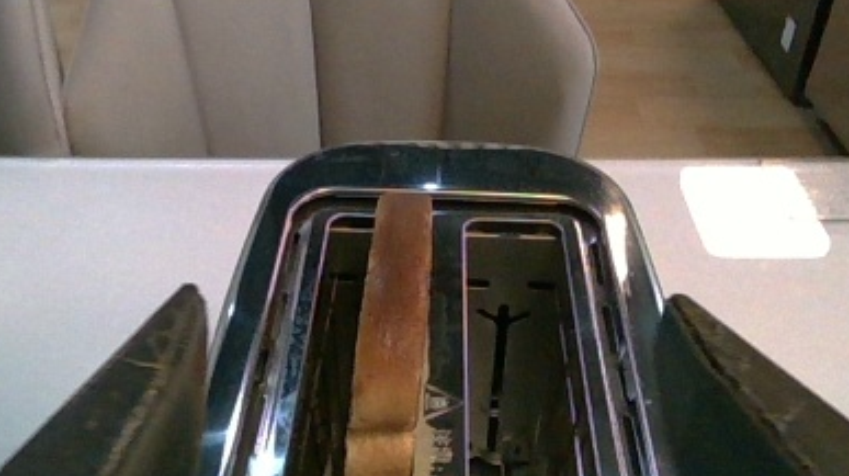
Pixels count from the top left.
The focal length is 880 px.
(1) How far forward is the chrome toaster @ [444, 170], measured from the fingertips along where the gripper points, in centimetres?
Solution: 22.8 centimetres
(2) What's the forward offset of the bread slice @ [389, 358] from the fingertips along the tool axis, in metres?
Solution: 0.101 metres
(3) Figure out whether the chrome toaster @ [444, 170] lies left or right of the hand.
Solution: right
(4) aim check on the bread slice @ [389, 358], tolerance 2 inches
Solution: no
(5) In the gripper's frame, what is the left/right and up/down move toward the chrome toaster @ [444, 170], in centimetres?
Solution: right by 2.8 centimetres, down by 12.9 centimetres
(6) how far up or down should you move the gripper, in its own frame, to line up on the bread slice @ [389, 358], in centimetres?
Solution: down by 10.8 centimetres
